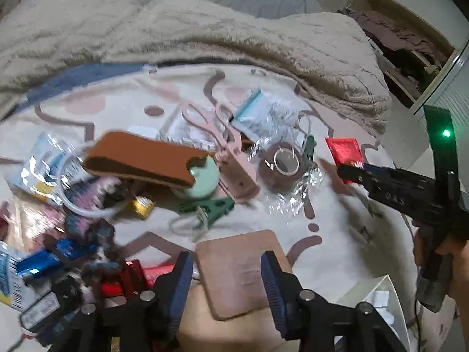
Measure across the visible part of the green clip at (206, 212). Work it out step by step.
True size ≈ 2.4 cm
Edges: (205, 200), (208, 227)
Size in pixels = √((208 − 205)² + (227 − 200)²) = 27 px
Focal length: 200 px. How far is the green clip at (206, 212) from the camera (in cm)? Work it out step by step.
Distance from the camera = focal length × true size / size in pixels = 200 × 2.4 / 27 = 17.8 cm
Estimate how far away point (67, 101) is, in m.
0.194
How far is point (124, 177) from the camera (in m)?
0.148
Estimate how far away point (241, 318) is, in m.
0.142
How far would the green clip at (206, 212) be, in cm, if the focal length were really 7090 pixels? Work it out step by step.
Distance from the camera = focal length × true size / size in pixels = 7090 × 2.4 / 27 = 630.2 cm
